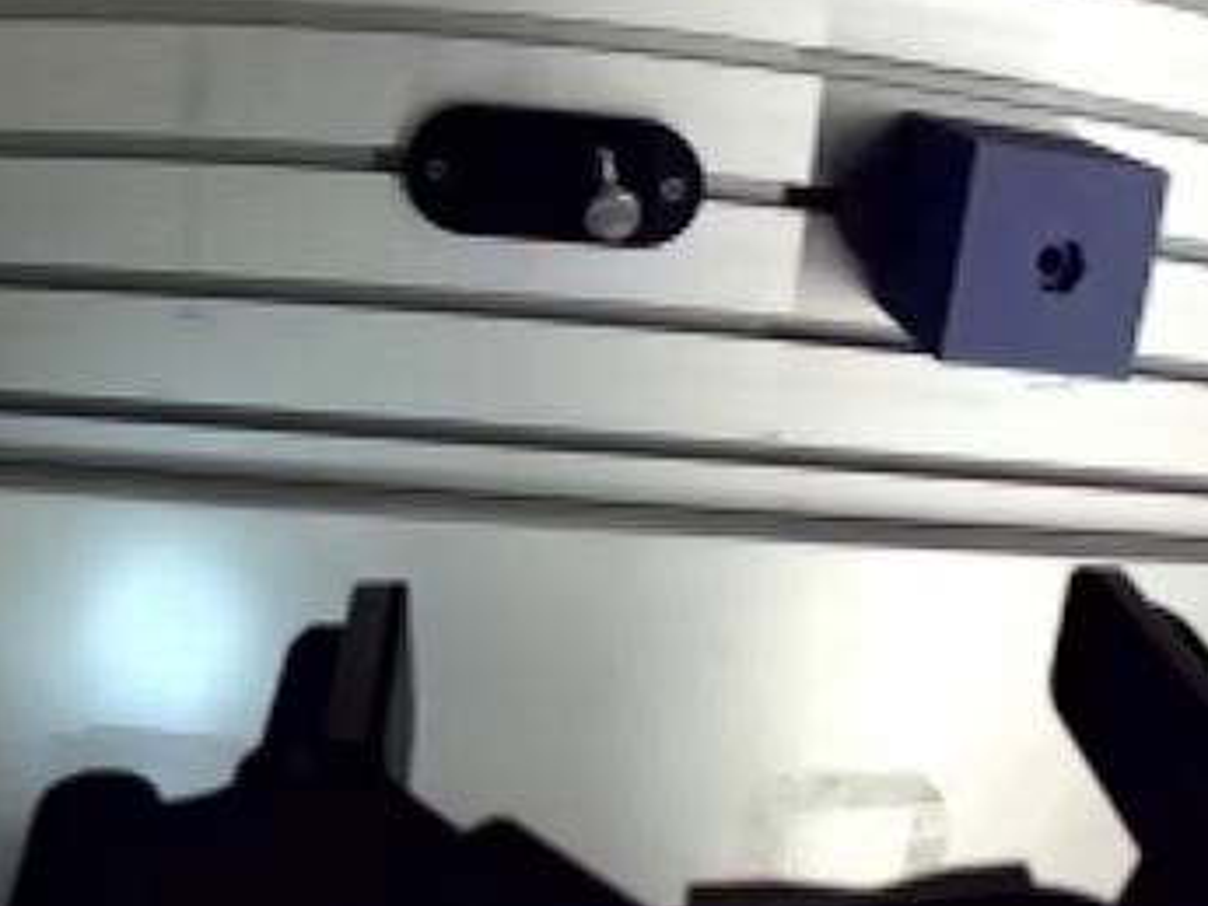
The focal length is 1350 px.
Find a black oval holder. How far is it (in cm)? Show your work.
Position in the image: (554, 173)
Edges: (396, 163), (707, 186)
Apparent span = √((707 − 396)² + (186 − 163)²) = 312 px
Actual span ≈ 10.8 cm
Depth = focal length × actual span / apparent span = 1350 × 10.8 / 312 = 46.7 cm
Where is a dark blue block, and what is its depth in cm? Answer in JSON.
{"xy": [1010, 243], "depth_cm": 41.1}
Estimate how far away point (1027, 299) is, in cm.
41.8
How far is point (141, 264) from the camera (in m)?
0.47
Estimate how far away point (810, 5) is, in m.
0.45
